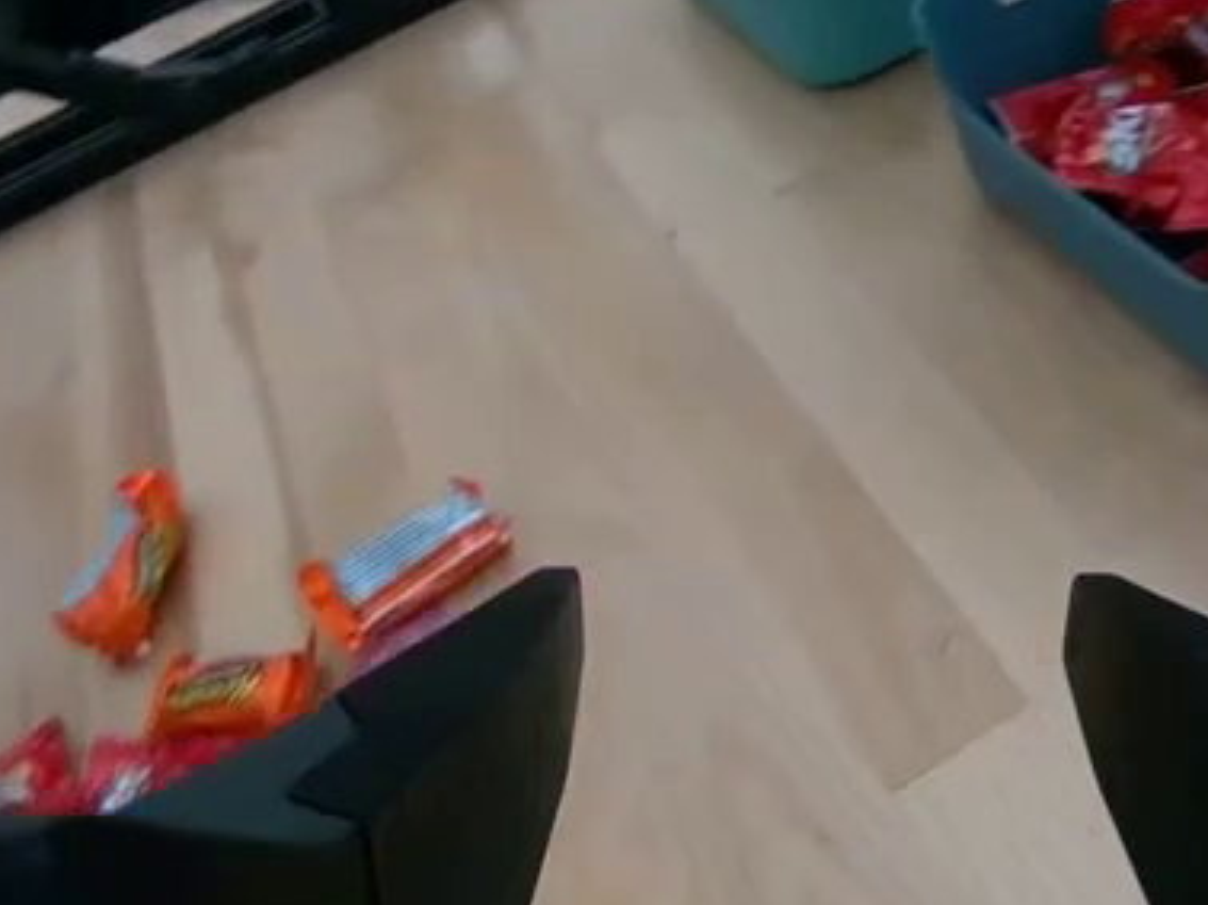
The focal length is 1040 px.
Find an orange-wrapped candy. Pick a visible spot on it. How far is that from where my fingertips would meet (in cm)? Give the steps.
Where the fingertips would meet: at (836, 601), depth: about 10.9 cm
Orange-wrapped candy: at (113, 593), depth: about 38.0 cm
Forward = object depth - fingertip depth = 38.0 - 10.9 = 27.1 cm
Right of the fingertips: about -24.1 cm
Down from the fingertips: about 4.4 cm
Distance = sqrt(forward^2 + right^2 + down^2) = sqrt(27.1^2 + (-24.1)^2 + 4.4^2) = 36.5 cm
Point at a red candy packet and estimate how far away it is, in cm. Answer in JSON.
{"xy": [20, 785], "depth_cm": 34.7}
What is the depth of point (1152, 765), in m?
0.089
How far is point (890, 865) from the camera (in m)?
0.275
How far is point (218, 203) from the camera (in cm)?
57.0
